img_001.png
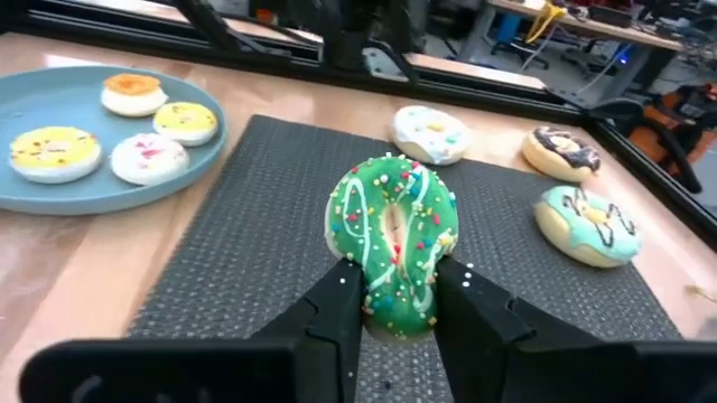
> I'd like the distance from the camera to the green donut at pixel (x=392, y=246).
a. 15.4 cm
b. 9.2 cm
b
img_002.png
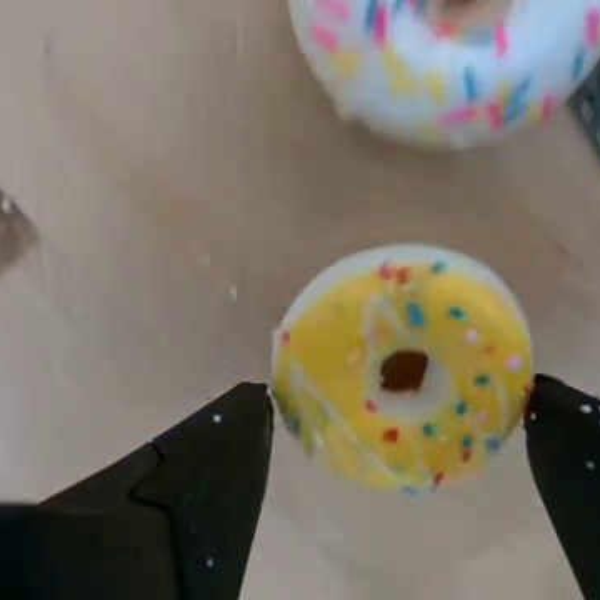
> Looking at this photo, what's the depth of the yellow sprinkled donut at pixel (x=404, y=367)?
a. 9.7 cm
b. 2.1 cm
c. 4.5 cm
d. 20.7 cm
a
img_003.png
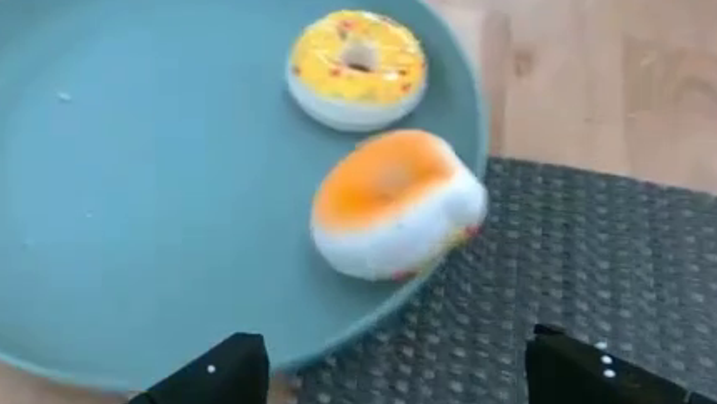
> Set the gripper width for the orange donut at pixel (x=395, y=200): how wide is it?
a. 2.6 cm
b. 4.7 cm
b
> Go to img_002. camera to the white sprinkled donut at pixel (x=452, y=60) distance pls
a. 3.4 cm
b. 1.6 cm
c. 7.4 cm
c
